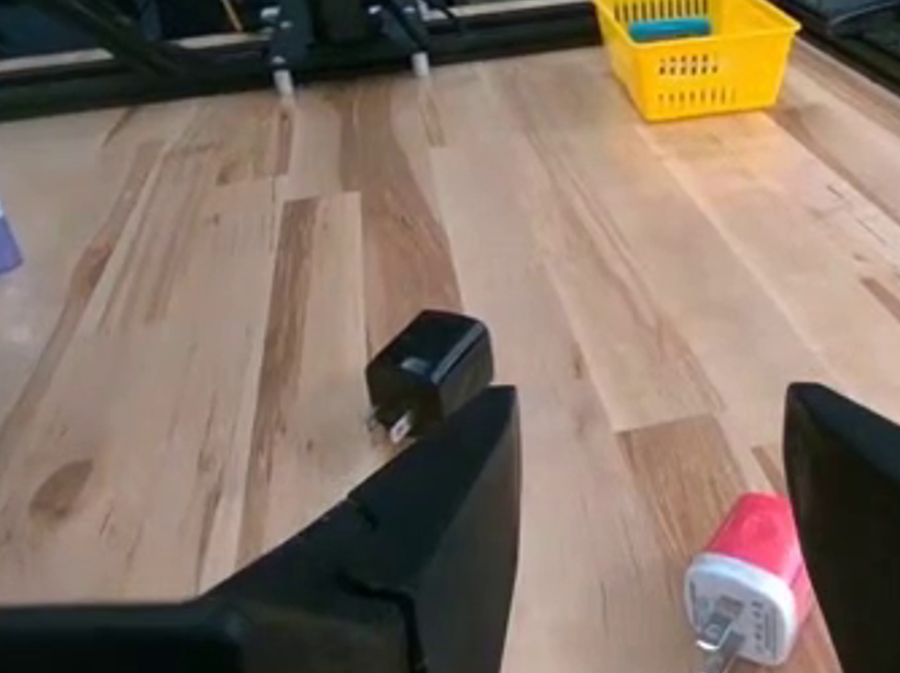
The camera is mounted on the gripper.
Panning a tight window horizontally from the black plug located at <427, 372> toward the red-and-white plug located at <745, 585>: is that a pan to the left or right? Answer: right
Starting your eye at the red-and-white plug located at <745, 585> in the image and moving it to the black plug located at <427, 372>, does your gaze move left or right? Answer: left
